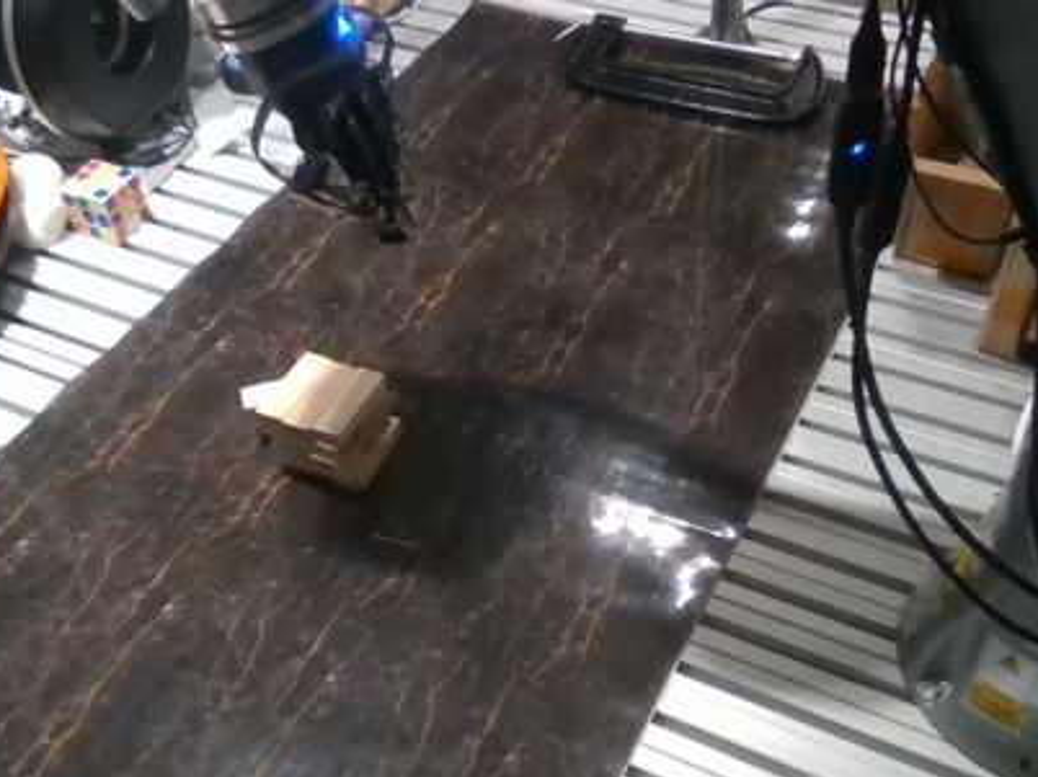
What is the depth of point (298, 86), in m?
0.718
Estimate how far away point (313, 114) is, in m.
0.737
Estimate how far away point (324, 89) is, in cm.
72.3
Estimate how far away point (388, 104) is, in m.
0.811
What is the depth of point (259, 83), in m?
0.726
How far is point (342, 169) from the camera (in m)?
0.786
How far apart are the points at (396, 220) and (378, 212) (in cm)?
1.6
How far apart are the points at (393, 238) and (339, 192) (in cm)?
7.8
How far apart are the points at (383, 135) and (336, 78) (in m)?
0.076
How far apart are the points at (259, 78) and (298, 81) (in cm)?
2.5
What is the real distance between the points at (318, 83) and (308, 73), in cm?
0.9
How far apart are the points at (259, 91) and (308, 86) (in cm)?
3.6
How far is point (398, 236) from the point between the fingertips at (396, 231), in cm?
1.3
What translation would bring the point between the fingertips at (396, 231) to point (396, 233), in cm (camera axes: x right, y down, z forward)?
0.2, 0.5, -1.5
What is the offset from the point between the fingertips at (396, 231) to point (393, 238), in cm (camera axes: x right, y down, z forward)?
0.0, 0.8, -1.5
